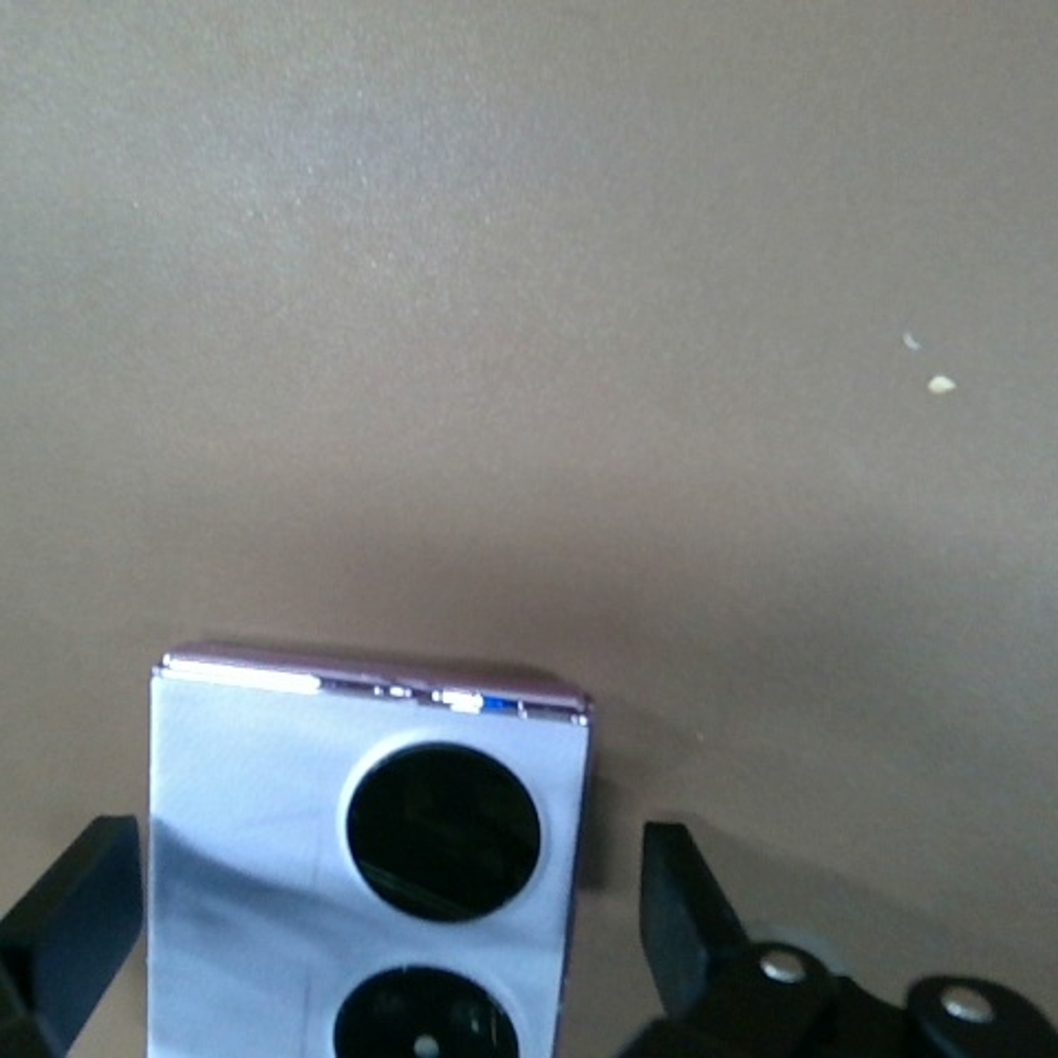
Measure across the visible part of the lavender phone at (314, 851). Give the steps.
Actual span ≈ 7.1 cm
Edges: (152, 850), (575, 855)
Span in pixels = sqrt((575 - 152)^2 + (855 - 850)^2) = 423 px
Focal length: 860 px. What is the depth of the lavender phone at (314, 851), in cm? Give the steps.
Depth = focal length * actual span / span in pixels = 860 * 7.1 / 423 = 14.4 cm
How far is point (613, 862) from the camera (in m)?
0.16
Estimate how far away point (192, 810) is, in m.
0.14
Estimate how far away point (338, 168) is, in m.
0.14
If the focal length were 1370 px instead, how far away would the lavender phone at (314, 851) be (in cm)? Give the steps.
Depth = focal length * actual span / span in pixels = 1370 * 7.1 / 423 = 23.0 cm
